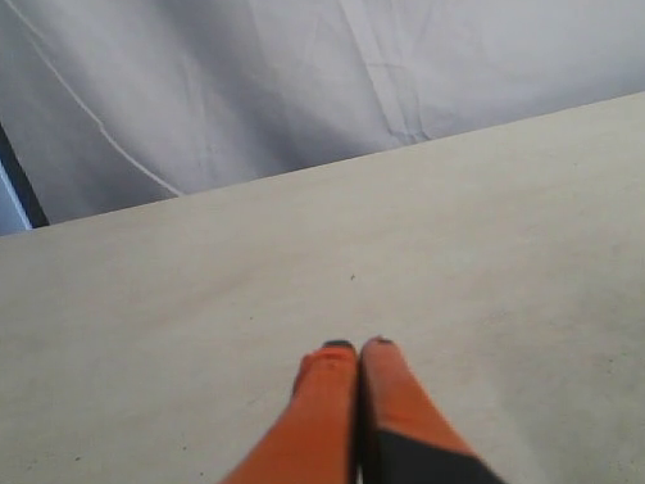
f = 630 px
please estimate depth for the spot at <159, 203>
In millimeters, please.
~700 millimeters
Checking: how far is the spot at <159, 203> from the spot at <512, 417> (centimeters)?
~46.8 centimeters
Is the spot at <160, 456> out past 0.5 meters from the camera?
no
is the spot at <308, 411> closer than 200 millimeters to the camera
yes
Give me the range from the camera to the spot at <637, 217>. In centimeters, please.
~51.3 centimeters
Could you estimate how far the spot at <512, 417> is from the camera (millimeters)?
~357 millimeters
